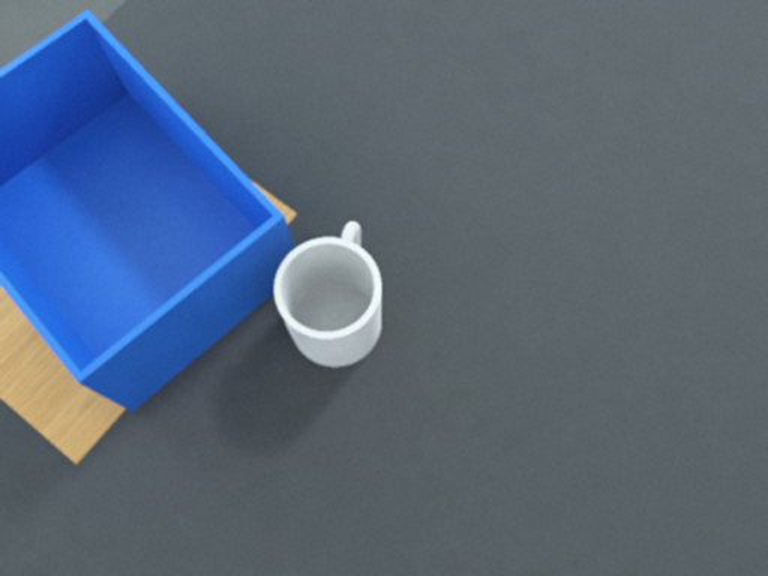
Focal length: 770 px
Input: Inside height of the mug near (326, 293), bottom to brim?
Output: 9.2cm
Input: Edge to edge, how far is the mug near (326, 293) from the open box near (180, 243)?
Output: 1.8cm
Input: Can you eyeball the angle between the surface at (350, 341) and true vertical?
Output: 0°
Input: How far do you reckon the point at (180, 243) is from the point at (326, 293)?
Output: 14.5cm
